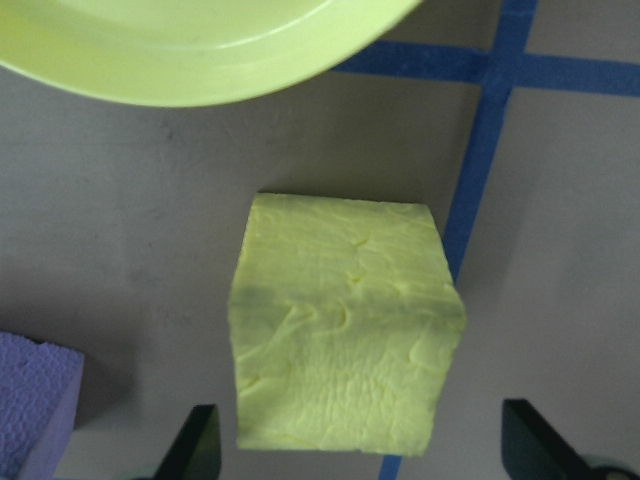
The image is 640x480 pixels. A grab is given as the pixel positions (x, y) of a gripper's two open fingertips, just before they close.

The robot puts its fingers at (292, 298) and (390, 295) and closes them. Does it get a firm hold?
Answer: No

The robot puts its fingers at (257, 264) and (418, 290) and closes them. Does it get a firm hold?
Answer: No

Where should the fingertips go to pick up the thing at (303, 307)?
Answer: [[204, 299], [477, 294]]

